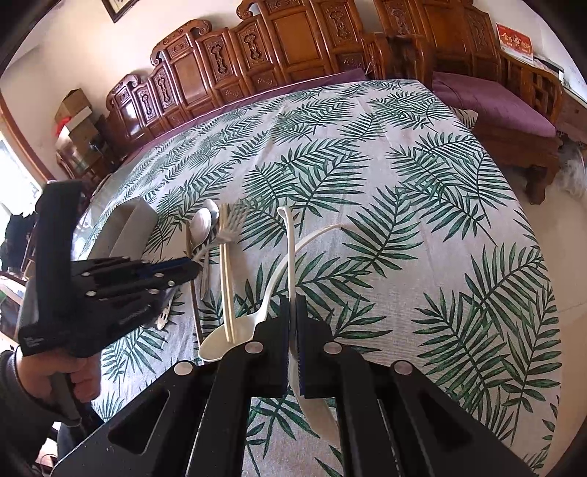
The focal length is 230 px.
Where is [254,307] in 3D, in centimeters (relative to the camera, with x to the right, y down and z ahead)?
(-3.5, 5.5, 20.2)

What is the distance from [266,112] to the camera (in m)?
0.48

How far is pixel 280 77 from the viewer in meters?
0.97

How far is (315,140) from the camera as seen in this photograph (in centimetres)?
32.9

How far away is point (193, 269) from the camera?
0.20 m

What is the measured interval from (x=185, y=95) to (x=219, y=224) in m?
1.42

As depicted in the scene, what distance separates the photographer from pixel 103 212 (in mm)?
543

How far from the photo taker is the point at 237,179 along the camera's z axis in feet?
1.08

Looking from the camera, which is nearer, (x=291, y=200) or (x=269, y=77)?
(x=291, y=200)

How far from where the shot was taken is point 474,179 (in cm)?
19.8

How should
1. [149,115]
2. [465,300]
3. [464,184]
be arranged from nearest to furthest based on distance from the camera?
[465,300], [464,184], [149,115]

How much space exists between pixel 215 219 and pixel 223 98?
1237 mm

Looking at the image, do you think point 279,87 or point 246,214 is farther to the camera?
point 279,87

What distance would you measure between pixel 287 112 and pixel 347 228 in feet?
1.21

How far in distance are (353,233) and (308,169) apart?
0.12 meters

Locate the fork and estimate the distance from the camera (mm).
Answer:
(231, 224), 275 mm

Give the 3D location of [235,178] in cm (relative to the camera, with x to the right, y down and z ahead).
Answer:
(-8.8, -10.8, 33.3)

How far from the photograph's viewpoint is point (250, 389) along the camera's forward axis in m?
0.07
